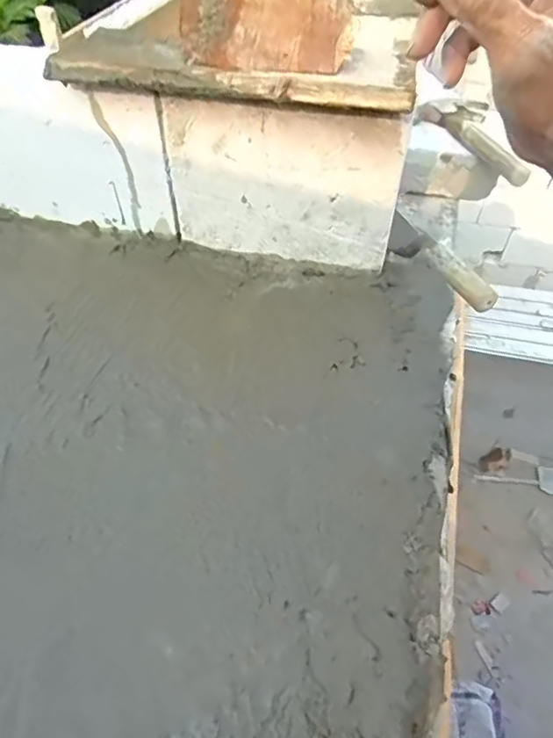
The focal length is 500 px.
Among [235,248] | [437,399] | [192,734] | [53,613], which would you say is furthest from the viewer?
[235,248]

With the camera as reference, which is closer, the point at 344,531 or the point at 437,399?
the point at 344,531

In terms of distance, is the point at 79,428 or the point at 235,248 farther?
the point at 235,248

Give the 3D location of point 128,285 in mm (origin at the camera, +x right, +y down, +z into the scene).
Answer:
(-165, -93, 560)

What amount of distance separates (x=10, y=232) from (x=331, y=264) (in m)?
0.409

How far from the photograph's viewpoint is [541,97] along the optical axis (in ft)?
0.747

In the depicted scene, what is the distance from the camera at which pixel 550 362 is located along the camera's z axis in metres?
2.128

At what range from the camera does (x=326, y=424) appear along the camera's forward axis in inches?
17.20

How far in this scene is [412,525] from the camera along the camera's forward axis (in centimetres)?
37.6

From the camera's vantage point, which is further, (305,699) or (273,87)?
(273,87)

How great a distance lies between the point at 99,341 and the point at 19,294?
0.125 meters

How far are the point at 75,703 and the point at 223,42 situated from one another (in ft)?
1.632

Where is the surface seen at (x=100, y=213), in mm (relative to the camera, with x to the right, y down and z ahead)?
(-210, -185, 597)

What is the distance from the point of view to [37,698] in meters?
0.303

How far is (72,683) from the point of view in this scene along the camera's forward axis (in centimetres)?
30.9

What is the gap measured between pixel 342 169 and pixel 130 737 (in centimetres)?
46.8

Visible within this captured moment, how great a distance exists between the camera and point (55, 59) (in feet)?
1.487

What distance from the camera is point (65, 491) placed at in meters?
0.392

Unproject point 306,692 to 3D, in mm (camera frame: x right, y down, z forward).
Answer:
(19, 198, 308)

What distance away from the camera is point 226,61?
0.432m

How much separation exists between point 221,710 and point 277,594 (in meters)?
0.074

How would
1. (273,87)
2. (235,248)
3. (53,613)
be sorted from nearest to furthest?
(53,613), (273,87), (235,248)

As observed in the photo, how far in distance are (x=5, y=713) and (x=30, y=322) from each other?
35.3 cm
